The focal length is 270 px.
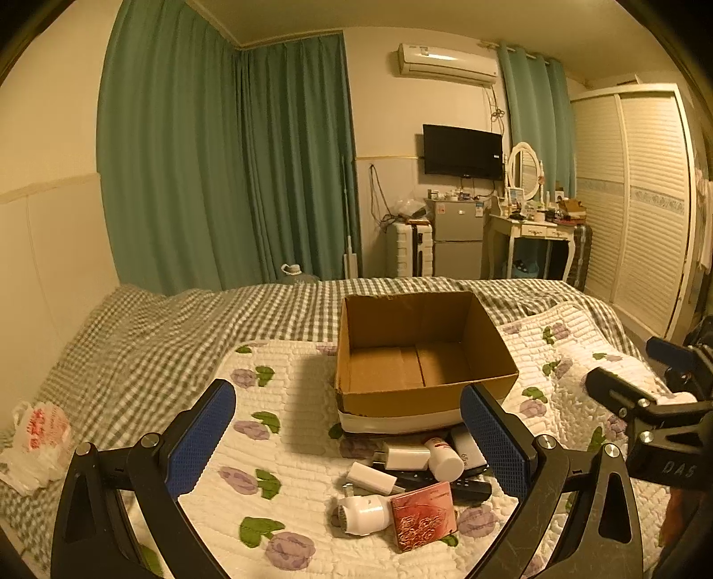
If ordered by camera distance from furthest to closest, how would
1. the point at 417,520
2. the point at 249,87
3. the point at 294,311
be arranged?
the point at 249,87 → the point at 294,311 → the point at 417,520

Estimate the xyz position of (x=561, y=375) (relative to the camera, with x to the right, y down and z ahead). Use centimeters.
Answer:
(36.6, 11.9, 34.6)

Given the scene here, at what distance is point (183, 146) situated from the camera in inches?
43.94

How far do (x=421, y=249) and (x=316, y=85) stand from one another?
5.404 ft

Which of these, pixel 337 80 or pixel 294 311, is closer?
pixel 294 311

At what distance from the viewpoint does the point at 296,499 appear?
0.24m

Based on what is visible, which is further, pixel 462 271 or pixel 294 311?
pixel 462 271

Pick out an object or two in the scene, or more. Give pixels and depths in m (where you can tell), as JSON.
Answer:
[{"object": "white plastic bag", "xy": [40, 437]}, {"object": "red patterned box", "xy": [423, 512], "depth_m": 0.209}, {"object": "white adapter", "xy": [371, 477], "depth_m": 0.254}, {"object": "red label", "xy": [443, 456], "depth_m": 0.255}, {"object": "grey checked blanket", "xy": [155, 338], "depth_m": 0.457}, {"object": "empty cardboard box", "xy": [423, 356], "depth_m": 0.447}]

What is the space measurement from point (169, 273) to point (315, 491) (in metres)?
1.26

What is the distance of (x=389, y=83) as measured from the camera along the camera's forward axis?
169.8 centimetres

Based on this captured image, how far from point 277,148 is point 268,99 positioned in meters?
0.49

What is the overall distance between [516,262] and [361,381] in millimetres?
2213

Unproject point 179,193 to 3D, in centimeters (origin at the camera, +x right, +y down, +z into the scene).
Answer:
(-85.3, -57.6, 114.7)

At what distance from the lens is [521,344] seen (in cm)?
44.1

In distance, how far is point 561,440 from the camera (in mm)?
254

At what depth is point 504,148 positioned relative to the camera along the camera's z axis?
71.57 inches

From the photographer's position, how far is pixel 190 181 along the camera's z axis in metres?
1.23

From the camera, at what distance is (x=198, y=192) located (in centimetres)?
132.0
